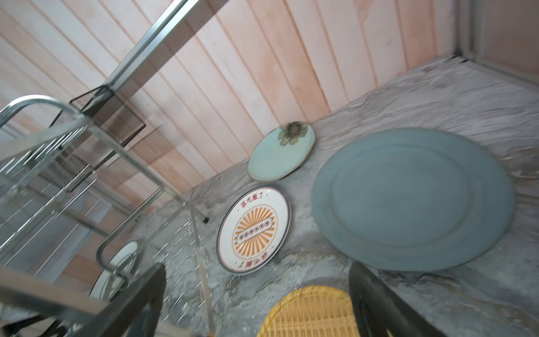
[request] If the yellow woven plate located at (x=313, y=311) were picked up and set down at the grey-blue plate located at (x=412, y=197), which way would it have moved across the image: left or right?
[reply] right
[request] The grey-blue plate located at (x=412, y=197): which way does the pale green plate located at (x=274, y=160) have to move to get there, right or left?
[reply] right
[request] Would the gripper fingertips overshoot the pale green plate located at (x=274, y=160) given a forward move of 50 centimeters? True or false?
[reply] true
